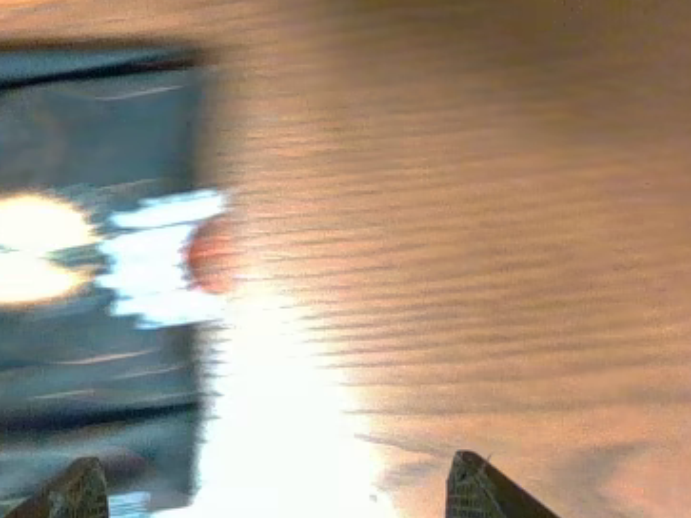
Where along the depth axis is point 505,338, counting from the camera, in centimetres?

23.4

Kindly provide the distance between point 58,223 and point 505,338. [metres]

0.167

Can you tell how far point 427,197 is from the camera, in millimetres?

223

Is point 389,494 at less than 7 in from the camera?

no

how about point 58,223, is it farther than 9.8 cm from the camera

yes

